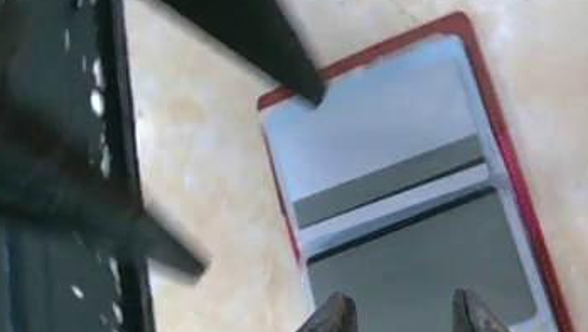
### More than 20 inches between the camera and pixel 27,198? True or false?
False.

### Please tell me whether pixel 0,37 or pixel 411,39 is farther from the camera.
Pixel 411,39.

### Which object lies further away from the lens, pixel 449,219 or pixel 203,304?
Pixel 203,304.

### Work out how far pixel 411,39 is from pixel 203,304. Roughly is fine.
About 6 inches.

